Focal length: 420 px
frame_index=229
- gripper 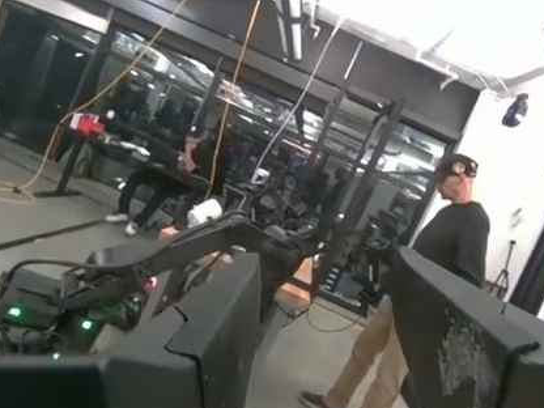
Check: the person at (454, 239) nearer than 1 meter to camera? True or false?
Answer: False
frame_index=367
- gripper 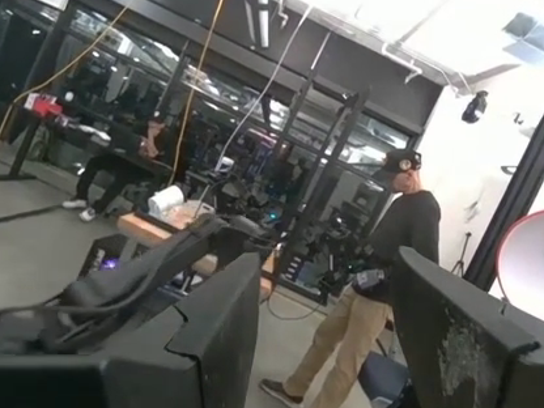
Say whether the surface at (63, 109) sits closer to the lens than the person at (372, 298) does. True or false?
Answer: False
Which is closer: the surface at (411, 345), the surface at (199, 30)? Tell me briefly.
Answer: The surface at (411, 345) sits closer.
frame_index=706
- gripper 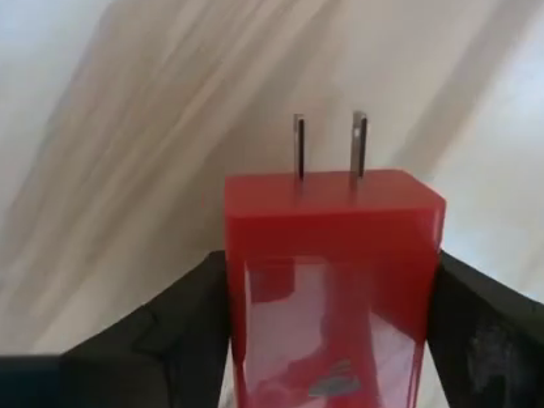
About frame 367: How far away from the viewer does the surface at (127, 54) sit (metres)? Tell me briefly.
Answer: Approximately 4.62 meters.
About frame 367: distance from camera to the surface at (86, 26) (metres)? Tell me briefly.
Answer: It's about 4.60 meters away.
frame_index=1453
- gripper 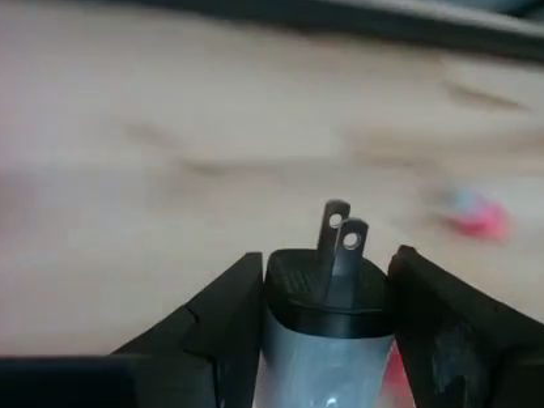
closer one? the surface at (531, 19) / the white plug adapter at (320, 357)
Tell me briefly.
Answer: Pretty sure it's the white plug adapter at (320, 357).
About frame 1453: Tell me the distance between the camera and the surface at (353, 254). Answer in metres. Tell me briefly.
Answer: It's about 0.08 meters away.
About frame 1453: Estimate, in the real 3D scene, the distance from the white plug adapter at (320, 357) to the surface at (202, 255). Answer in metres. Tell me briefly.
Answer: approx 0.18 meters
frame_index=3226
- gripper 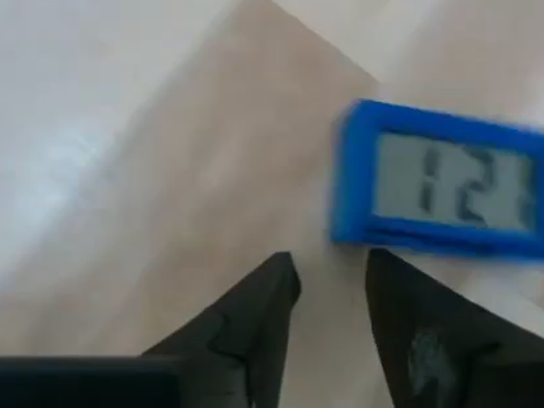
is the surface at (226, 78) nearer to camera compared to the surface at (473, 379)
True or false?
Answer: False
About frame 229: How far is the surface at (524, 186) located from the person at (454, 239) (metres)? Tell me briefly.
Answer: Somewhere around 2.82 meters.
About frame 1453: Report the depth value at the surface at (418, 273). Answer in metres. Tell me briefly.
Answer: Close to 0.09 meters.
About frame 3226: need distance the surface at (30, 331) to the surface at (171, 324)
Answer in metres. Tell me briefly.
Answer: Around 0.03 meters.
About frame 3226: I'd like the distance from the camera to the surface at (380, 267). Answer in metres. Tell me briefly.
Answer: 0.09 meters or so.
